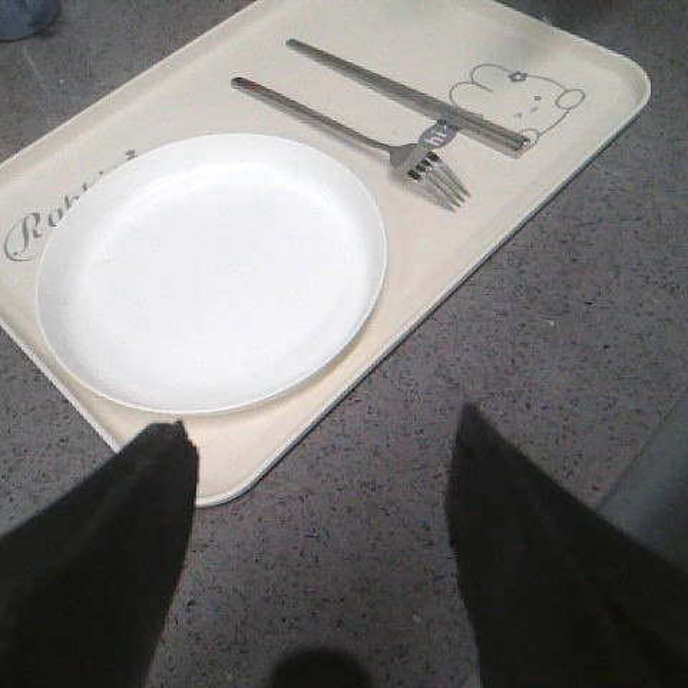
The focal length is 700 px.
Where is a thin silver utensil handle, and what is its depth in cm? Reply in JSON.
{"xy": [488, 132], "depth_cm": 42.5}
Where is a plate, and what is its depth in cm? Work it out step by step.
Pixel: (214, 271)
Opposite edges: (37, 288), (384, 259)
Apparent span = √((384 − 37)² + (288 − 259)²) = 348 px
True span ≈ 18.0 cm
Depth = focal length × true span / apparent span = 700 × 18.0 / 348 = 36.2 cm
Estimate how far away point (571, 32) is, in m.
0.474
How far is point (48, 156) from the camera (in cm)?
44.9
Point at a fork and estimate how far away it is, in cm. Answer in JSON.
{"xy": [414, 161], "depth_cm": 39.7}
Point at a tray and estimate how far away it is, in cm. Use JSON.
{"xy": [532, 78], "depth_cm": 45.1}
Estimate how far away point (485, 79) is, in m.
0.455
